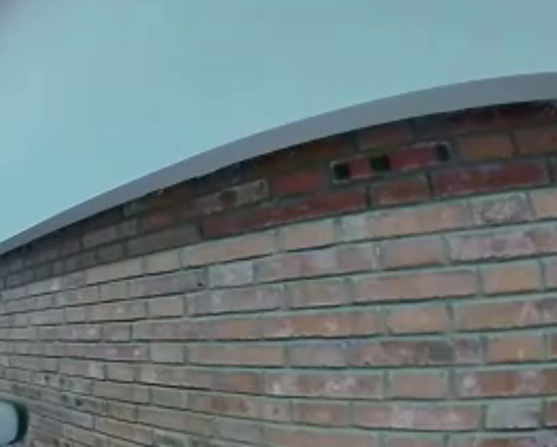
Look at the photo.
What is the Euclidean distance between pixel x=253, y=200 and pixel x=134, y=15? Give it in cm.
58.1 centimetres.
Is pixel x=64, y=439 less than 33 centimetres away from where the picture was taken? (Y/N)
N.
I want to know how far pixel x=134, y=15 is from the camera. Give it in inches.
29.6 inches.
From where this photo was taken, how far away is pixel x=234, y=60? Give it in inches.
25.0 inches.
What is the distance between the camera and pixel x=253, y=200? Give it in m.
0.726 metres.
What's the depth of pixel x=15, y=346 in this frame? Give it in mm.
882 millimetres.
